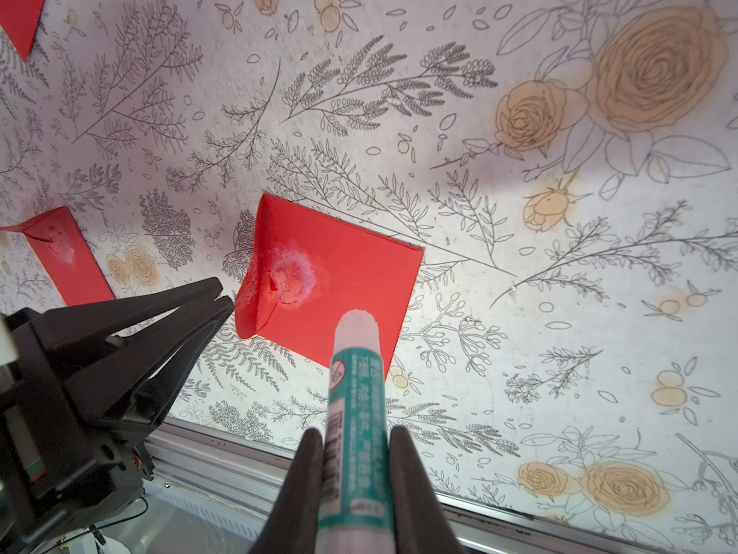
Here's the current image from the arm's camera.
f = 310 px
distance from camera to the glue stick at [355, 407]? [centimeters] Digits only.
8.5

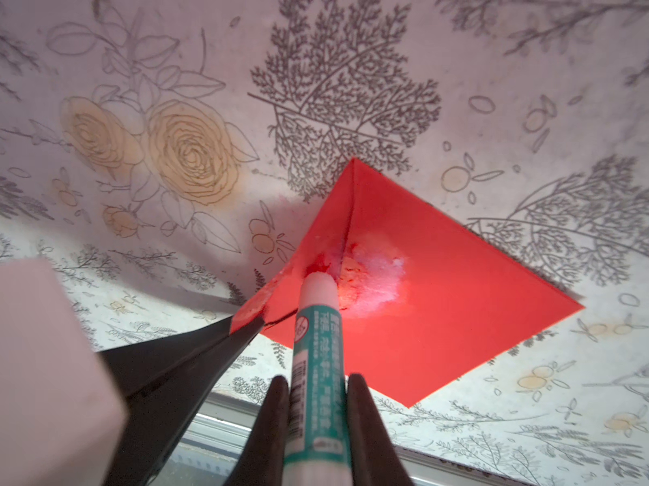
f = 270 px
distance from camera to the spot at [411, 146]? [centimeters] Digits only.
8.8

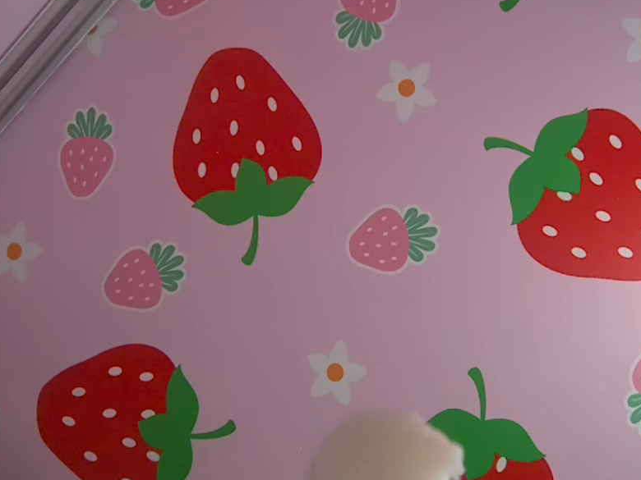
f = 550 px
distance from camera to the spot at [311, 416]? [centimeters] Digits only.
60.4

